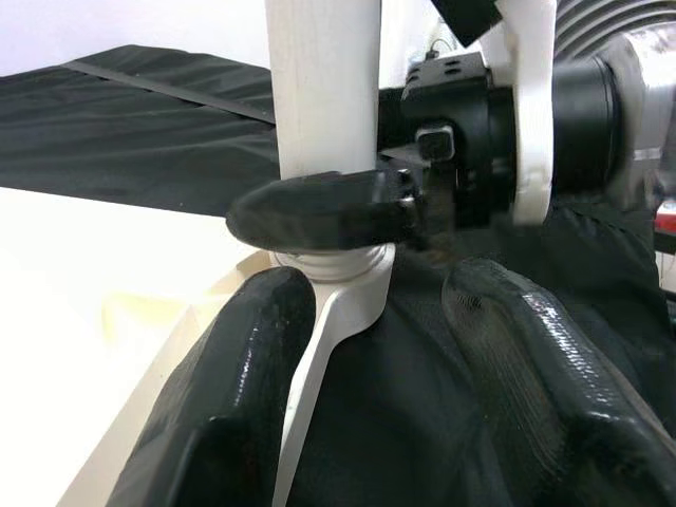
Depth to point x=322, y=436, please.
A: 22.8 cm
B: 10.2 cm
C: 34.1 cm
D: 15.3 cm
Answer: D
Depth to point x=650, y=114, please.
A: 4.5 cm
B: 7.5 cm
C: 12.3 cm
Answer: C
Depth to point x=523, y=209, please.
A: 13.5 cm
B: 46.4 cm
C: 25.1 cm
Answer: A
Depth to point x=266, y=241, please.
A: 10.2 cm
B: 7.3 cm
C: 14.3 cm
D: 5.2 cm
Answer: C
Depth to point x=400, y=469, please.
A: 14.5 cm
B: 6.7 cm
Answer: A
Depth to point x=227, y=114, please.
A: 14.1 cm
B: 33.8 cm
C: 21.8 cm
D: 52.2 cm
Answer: B
